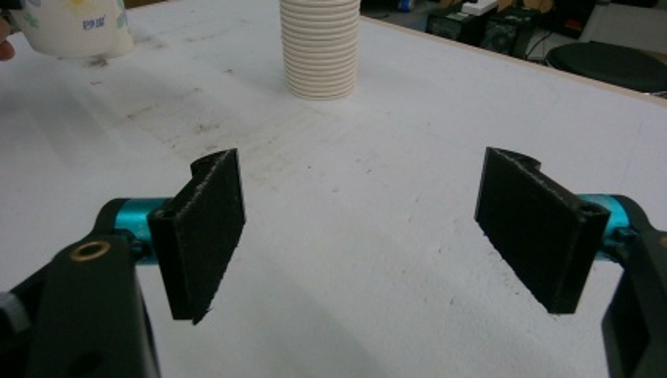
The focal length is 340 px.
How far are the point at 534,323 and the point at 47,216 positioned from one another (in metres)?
0.293

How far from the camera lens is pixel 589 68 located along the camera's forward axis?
0.917 m

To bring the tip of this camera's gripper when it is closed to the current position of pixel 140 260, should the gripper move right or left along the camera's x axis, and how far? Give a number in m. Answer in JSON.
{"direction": "left", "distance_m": 0.052}

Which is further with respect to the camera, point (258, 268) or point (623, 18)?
point (623, 18)

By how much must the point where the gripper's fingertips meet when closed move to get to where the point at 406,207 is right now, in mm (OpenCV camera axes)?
(40, 6, 116)

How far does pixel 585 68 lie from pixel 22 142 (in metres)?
1.170

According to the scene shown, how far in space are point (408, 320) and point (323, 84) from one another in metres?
0.228

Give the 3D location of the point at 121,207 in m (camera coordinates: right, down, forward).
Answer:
(-0.051, 0.004, 0.082)

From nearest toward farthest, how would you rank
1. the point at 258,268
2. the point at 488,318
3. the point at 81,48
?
the point at 488,318 < the point at 258,268 < the point at 81,48

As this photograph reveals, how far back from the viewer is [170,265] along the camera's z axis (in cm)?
7.2

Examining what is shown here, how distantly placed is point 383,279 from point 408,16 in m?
2.800

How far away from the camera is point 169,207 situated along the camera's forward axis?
0.075 m

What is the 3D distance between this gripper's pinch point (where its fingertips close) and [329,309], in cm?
8.4

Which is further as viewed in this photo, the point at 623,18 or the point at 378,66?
the point at 623,18

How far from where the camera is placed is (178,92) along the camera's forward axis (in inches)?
13.46

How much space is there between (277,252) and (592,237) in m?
0.157

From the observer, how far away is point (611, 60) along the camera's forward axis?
0.953 m

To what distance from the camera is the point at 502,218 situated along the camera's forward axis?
0.328 ft

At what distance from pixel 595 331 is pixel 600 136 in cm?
20.0

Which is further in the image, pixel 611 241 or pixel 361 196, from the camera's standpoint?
pixel 361 196

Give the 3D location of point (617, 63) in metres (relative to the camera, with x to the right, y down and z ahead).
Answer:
(0.784, -0.344, 0.936)

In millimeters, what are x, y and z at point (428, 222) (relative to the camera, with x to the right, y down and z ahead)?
(61, 22, 218)

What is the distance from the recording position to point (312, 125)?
0.300 meters

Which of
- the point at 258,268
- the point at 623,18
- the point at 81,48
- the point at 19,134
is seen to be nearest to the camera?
the point at 258,268

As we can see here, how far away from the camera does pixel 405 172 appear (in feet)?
0.835

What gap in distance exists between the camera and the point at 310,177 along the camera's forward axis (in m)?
0.249

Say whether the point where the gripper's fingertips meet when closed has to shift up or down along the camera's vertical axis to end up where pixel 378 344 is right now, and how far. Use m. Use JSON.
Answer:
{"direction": "down", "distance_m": 0.067}
